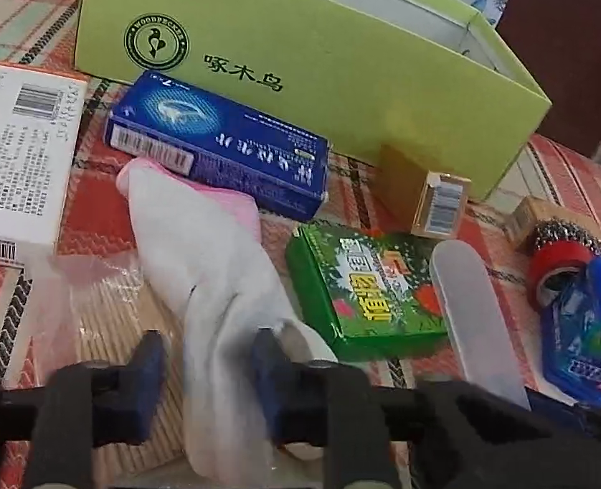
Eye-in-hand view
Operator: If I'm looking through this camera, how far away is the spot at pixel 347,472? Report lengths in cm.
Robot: 7.0cm
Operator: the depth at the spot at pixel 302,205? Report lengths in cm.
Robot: 25.6cm
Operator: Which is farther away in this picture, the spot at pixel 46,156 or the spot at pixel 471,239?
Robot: the spot at pixel 471,239
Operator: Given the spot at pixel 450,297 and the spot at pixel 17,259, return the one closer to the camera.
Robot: the spot at pixel 17,259
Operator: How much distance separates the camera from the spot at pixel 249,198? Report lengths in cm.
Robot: 24.1cm
